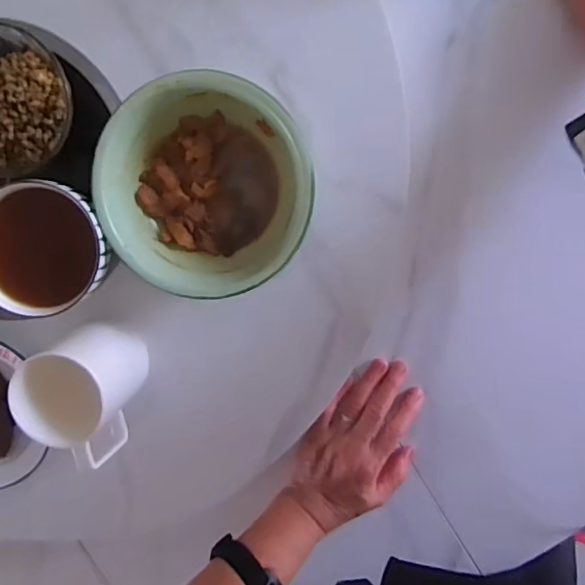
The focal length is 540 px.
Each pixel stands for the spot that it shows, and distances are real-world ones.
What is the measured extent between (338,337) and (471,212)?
165 millimetres

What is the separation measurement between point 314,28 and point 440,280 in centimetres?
25.3

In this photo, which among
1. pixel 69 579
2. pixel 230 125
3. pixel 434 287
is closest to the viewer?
pixel 230 125

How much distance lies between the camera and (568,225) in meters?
0.441

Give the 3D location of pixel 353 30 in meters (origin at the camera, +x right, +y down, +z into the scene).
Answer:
(0.051, -0.221, 0.438)

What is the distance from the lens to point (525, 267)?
472mm

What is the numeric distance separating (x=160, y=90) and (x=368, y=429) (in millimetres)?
350

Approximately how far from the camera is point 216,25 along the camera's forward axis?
0.448 metres

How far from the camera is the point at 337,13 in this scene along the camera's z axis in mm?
438

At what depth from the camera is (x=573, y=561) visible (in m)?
0.579

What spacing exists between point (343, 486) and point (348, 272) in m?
0.201

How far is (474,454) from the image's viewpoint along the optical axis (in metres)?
0.563

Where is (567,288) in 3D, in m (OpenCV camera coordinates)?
(0.231, -0.005, 0.456)

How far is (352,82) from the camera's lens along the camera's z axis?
44.8 cm

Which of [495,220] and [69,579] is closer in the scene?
[495,220]

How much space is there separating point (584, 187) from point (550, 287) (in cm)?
8.8

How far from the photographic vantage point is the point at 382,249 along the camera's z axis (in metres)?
0.474

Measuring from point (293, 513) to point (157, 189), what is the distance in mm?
326

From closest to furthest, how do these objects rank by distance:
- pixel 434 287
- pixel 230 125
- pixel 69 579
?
1. pixel 230 125
2. pixel 434 287
3. pixel 69 579

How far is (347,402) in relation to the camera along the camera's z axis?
52.9cm

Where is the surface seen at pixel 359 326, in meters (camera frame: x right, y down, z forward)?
(0.060, 0.030, 0.488)

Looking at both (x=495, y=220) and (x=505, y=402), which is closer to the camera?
(x=495, y=220)

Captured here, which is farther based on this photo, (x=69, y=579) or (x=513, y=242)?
(x=69, y=579)
